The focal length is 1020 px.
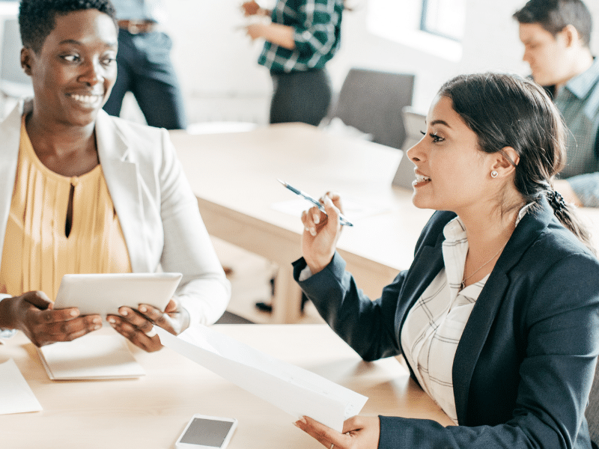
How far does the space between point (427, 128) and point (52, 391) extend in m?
0.71

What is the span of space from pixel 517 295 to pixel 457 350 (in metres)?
0.12

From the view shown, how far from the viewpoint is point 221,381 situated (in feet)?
5.20

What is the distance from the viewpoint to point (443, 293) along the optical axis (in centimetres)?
165

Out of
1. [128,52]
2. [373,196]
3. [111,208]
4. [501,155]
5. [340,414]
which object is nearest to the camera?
[340,414]

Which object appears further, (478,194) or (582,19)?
(582,19)

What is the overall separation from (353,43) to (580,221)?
4913 mm

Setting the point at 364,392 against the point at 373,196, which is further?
the point at 373,196

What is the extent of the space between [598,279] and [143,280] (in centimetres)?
66

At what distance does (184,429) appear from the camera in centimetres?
140

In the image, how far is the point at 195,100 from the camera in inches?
279

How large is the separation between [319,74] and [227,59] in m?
2.96

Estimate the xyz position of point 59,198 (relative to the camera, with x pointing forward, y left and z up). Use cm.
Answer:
(200, 48, 5)

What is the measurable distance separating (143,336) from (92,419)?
25 cm

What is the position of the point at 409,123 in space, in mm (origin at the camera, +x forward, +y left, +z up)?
(3063, -324, 301)

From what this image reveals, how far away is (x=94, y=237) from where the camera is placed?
6.63 feet

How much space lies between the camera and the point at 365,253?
239 cm

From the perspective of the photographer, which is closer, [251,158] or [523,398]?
[523,398]

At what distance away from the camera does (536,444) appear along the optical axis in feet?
4.50

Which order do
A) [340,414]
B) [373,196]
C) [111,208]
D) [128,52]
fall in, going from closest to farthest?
[340,414], [111,208], [373,196], [128,52]

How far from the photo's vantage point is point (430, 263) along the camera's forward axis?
66.8 inches

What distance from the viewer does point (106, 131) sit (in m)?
2.04

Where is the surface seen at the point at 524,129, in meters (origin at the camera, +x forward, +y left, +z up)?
(1.54, -0.33, 0.14)
